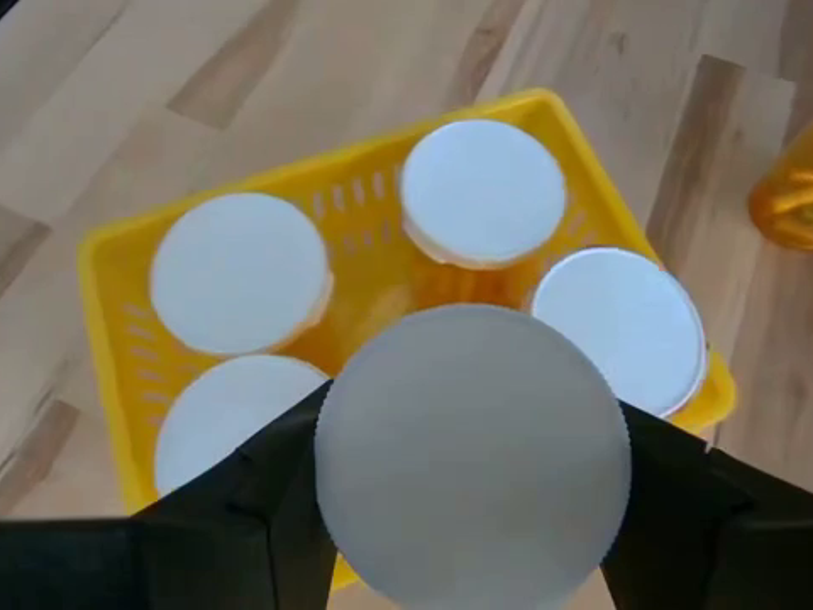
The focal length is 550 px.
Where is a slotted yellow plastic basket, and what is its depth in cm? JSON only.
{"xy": [339, 185], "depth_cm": 17.2}
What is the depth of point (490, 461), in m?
0.08
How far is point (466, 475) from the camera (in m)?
0.08
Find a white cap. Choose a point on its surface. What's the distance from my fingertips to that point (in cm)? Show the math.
Where the fingertips would meet: at (466, 400), depth ≈ 10.9 cm
White cap: at (241, 268), depth ≈ 14.1 cm
Forward = object depth - fingertip depth = 14.1 - 10.9 = 3.2 cm
Right of the fingertips ≈ -5.4 cm
Down from the fingertips ≈ -2.8 cm
Total distance = √(forward² + right² + down²) = √(3.2² + (-5.4)² + (-2.8)²) = 6.9 cm
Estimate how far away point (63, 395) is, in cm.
19.6
